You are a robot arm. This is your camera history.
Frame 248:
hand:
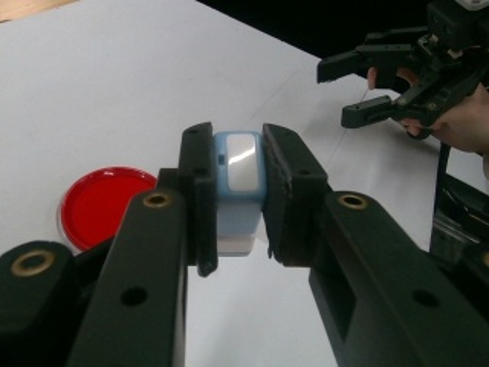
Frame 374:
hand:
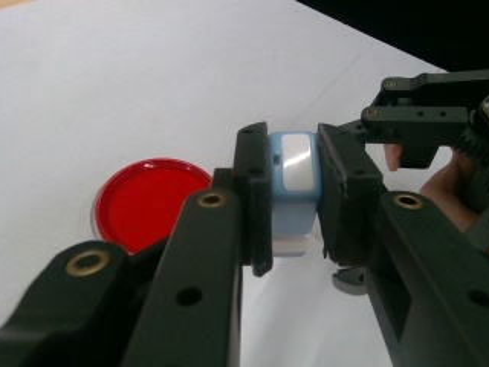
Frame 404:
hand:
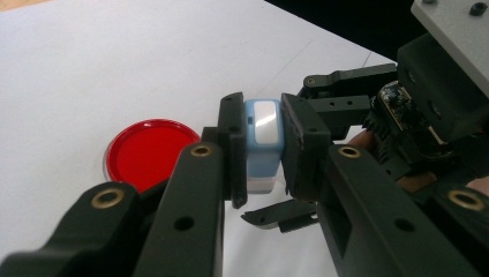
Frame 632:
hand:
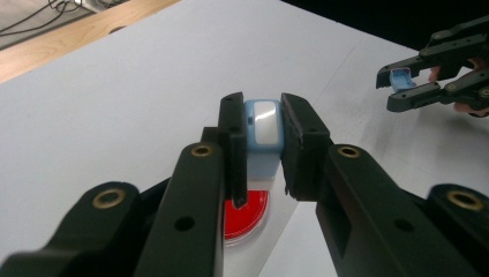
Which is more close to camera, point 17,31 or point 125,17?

point 125,17

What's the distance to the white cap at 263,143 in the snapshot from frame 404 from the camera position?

10.3 cm

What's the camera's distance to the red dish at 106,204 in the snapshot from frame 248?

22.1 cm

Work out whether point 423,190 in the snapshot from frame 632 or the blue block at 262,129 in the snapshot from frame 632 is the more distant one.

point 423,190 in the snapshot from frame 632

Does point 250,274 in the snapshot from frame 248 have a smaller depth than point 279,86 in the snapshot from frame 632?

yes

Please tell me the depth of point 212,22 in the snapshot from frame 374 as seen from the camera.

39.0 cm

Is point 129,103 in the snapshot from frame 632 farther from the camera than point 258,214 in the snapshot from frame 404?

yes

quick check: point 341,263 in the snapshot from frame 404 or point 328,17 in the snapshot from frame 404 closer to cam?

point 341,263 in the snapshot from frame 404

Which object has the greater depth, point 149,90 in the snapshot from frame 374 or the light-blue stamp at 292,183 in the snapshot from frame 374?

point 149,90 in the snapshot from frame 374

